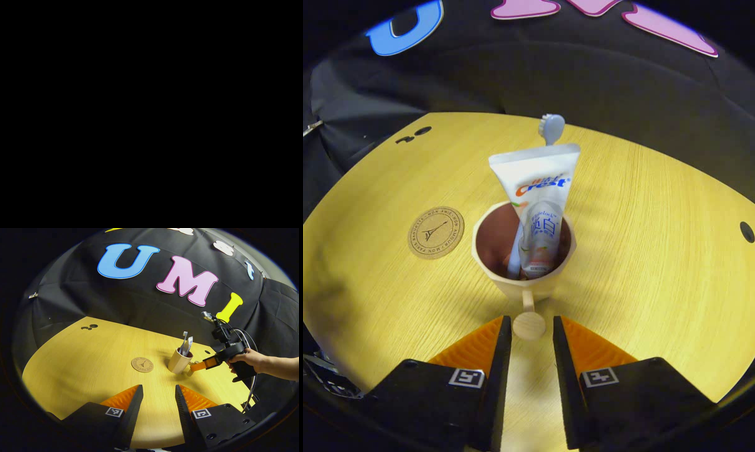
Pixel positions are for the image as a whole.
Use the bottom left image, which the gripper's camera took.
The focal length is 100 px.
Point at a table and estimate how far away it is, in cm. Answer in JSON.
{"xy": [86, 368], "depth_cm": 25.9}
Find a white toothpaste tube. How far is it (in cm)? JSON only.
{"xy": [189, 344], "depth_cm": 38.5}
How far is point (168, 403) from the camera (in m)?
0.261
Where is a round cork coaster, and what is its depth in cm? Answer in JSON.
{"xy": [142, 364], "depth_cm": 38.9}
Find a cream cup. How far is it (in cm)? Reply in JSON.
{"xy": [179, 362], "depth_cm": 38.5}
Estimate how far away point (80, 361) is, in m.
0.269
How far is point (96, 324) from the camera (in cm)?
53.1
